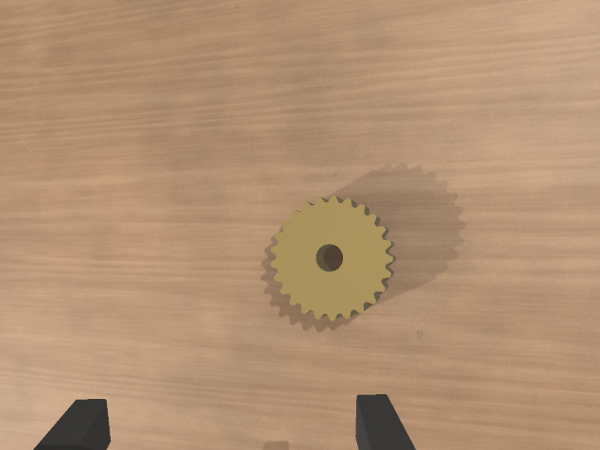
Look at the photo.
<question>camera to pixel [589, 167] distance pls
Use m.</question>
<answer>~0.182 m</answer>
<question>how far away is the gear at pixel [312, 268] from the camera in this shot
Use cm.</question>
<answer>~19.3 cm</answer>
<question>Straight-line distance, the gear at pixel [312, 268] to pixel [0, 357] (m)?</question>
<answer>~0.177 m</answer>
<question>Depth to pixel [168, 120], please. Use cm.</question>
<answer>~23.0 cm</answer>
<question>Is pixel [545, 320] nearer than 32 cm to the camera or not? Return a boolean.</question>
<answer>true</answer>
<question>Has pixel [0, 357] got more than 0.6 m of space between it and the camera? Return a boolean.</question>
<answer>false</answer>
